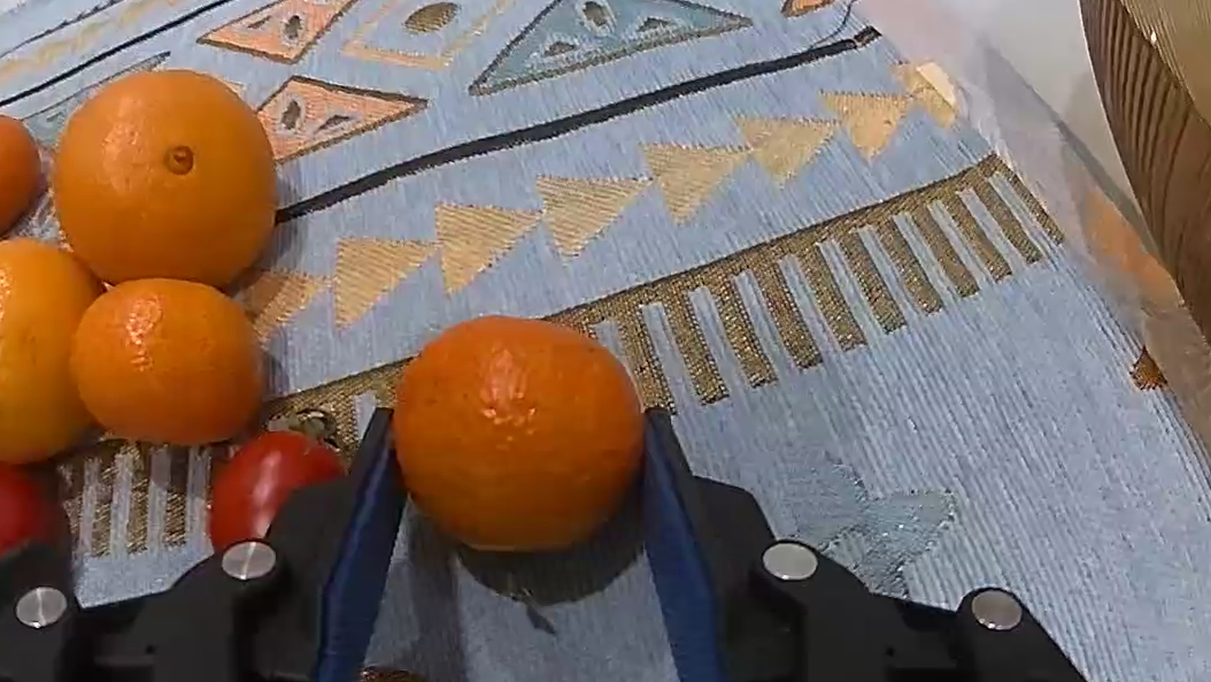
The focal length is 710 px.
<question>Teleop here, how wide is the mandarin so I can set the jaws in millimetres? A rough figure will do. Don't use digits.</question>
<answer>thirty-eight millimetres</answer>
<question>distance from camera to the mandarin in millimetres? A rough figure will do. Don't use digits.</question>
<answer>ninety-seven millimetres</answer>
